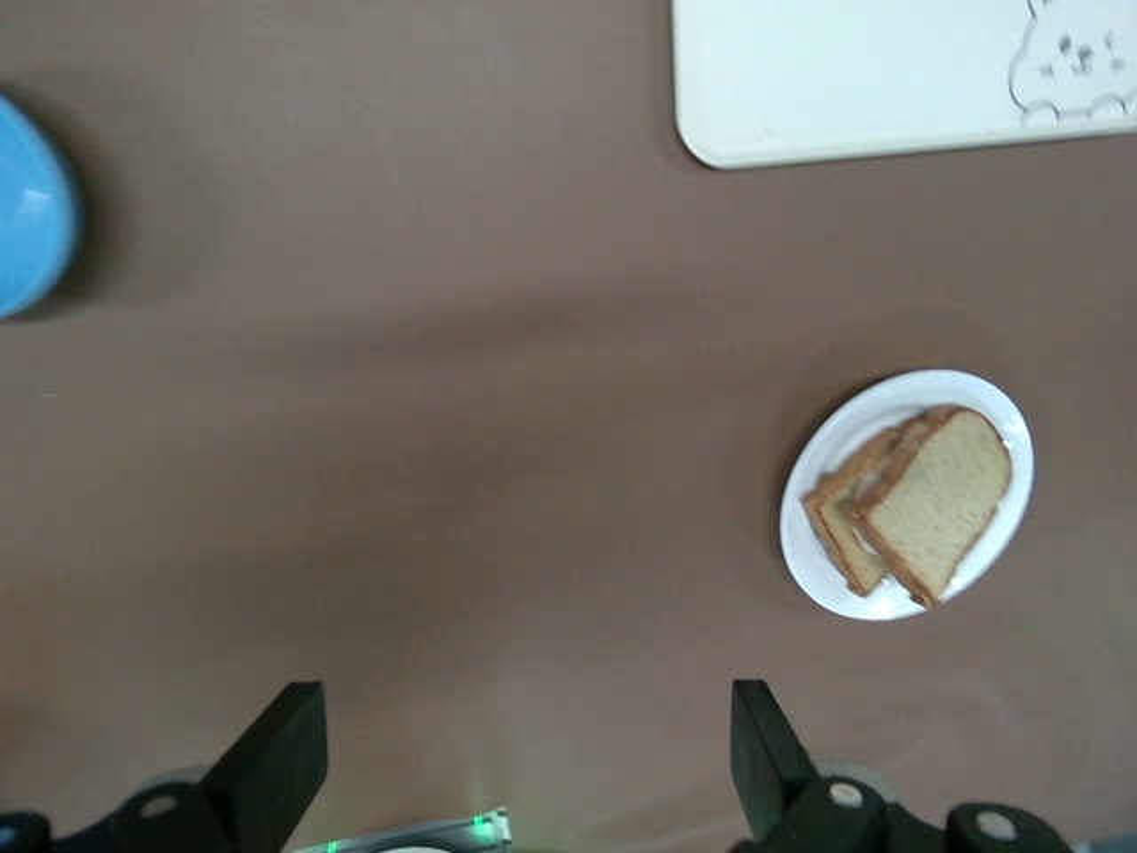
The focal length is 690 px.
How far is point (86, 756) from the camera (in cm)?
53.0
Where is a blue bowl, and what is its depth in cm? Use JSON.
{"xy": [38, 187], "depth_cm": 39.0}
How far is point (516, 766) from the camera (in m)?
0.605
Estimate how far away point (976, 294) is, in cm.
53.2
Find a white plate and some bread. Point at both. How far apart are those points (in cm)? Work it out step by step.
White plate: at (906, 395), depth ≈ 52.7 cm
Bread: at (933, 498), depth ≈ 52.0 cm
Gap in the image plane ≈ 8.1 cm
Depth gap = 52.7 - 52.0 = 0.7 cm
Total distance = sqrt(gap in the image plane^2 + depth gap^2) = sqrt(8.1^2 + 0.7^2) = 8.1 cm
